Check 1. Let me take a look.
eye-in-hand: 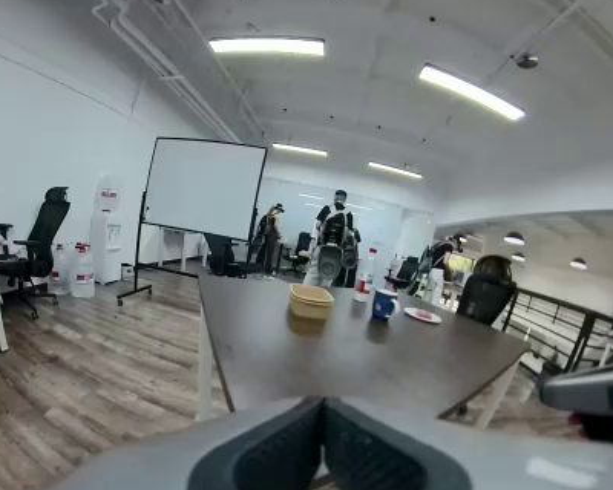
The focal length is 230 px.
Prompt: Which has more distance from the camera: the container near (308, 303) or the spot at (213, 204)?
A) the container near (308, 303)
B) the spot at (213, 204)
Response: B) the spot at (213, 204)

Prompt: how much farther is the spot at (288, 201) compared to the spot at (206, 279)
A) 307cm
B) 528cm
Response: B) 528cm

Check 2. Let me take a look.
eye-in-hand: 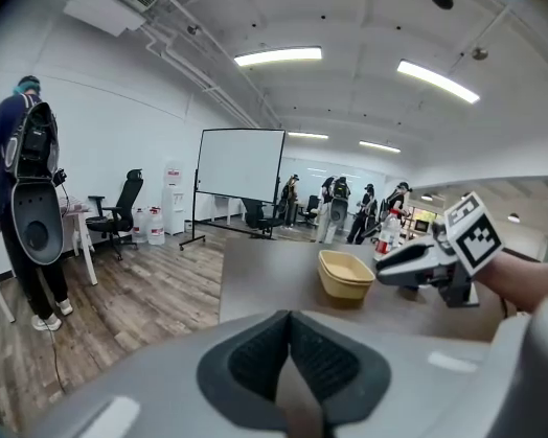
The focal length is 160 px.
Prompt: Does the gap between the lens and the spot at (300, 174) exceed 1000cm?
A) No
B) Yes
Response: A) No

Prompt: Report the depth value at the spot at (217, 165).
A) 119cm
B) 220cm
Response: B) 220cm

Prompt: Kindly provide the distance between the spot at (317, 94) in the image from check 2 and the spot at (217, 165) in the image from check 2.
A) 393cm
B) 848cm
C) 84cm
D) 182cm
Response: A) 393cm

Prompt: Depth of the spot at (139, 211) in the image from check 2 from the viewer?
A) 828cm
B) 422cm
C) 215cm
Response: C) 215cm

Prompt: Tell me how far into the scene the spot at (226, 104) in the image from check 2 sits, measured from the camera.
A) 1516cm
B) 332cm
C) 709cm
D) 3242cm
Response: B) 332cm

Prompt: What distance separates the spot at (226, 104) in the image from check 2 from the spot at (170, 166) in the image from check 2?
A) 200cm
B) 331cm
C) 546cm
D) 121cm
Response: A) 200cm

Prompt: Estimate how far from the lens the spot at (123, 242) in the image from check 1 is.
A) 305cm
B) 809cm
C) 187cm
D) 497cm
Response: A) 305cm

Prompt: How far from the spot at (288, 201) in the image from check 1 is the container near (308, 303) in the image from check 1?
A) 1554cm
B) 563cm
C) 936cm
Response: B) 563cm

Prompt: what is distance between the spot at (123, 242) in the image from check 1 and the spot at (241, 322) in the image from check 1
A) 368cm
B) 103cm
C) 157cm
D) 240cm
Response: A) 368cm

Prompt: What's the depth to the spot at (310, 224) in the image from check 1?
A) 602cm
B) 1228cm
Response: A) 602cm

